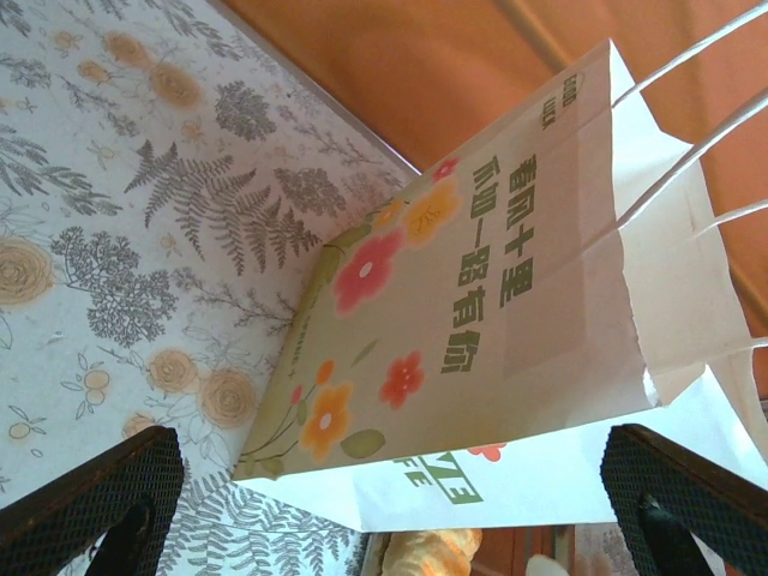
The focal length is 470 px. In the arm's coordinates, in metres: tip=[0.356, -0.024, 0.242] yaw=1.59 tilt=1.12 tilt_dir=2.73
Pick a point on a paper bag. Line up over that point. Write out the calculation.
Paper bag: at (489, 315)
Spot straight below the gripper: (112, 504)
Gap right in the image ≈ 0.078 m
Gap up in the image ≈ 0.064 m
Image right, in the arm's axes = (cos(yaw), sin(yaw)) = (cos(1.59), sin(1.59)) = (-0.019, 1.000)
Image up, in the arm's axes = (-sin(yaw), cos(yaw)) = (-1.000, -0.019)
Move = gap right · image right + gap up · image up = 0.078 · (-0.019, 1.000) + 0.064 · (-1.000, -0.019) = (-0.065, 0.077) m
Goal = tip + move = (0.356, -0.024) + (-0.065, 0.077) = (0.291, 0.053) m
Distance to move = √((-0.065)² + 0.077²) = 0.101 m
Lined up to begin with (within 0.02 m)? 0.101 ≥ 0.02, so no
